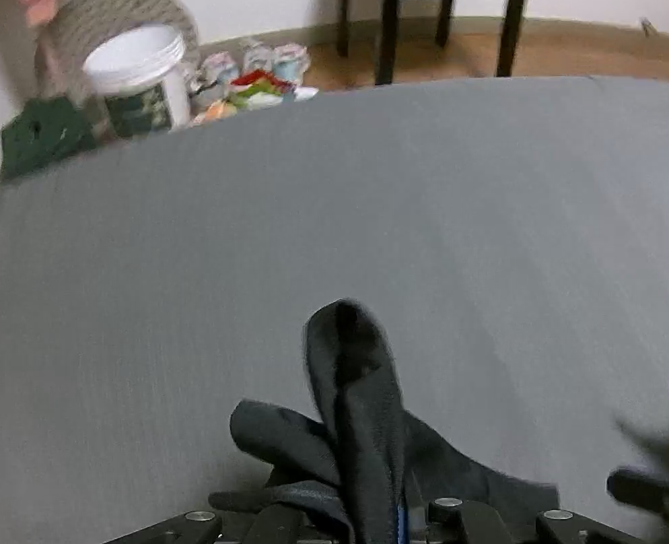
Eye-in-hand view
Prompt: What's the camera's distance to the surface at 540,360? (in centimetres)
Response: Approx. 30.0 centimetres

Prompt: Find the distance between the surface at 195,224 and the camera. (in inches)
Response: Approx. 14.9 inches

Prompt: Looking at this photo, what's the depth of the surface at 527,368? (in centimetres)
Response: Approx. 29.6 centimetres

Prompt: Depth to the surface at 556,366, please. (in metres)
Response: Approx. 0.297 metres

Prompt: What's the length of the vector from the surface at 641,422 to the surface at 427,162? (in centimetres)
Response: Approx. 26.7 centimetres

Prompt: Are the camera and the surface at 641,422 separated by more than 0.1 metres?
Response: Yes

